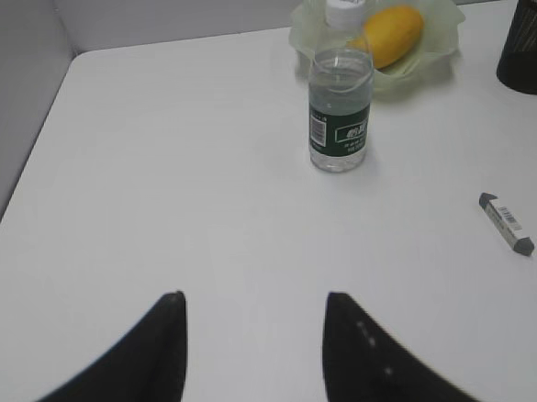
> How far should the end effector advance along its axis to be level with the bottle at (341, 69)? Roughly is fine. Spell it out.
thirty-one centimetres
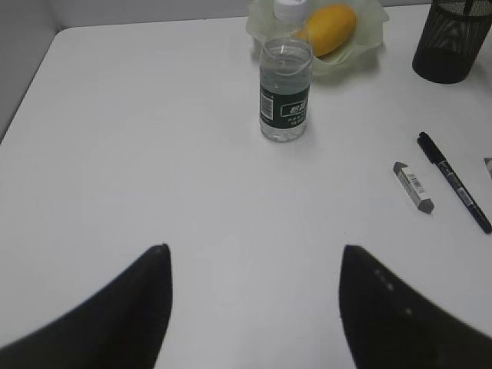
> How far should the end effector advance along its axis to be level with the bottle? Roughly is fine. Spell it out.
thirty-one centimetres
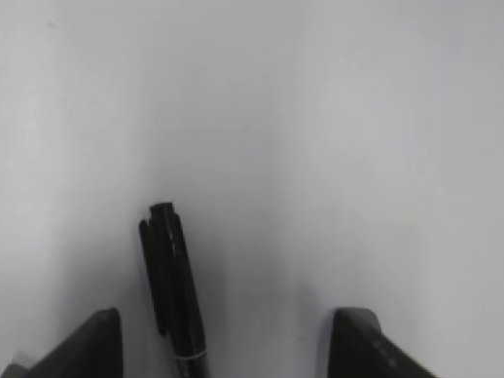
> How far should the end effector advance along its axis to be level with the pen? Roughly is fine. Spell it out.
three centimetres
